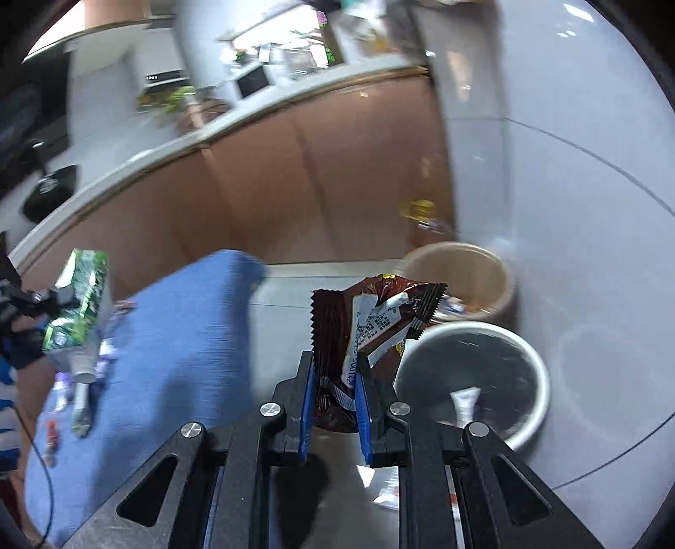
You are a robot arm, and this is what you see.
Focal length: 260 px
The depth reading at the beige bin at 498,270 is 54cm.
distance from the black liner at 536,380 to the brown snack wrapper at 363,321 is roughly 35cm
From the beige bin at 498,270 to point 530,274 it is 13cm.
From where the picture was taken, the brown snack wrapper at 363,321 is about 11cm away.
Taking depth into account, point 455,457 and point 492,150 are 63cm apart.
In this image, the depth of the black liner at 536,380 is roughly 28cm.
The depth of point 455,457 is 6cm.
